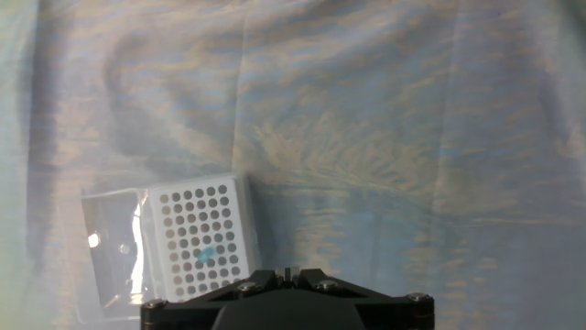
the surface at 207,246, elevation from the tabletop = 0.05 m.
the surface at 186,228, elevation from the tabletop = 0.05 m.
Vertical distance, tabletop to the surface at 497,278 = 0.00 m.
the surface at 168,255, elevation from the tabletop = 0.05 m.
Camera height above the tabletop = 0.42 m.
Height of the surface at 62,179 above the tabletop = 0.00 m.
